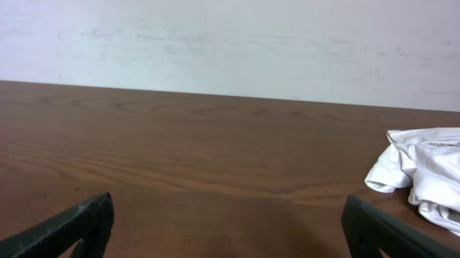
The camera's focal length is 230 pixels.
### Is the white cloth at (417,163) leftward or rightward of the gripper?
right

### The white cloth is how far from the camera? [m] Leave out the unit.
0.320

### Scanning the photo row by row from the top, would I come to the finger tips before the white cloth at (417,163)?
no

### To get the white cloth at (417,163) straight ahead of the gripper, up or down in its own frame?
down

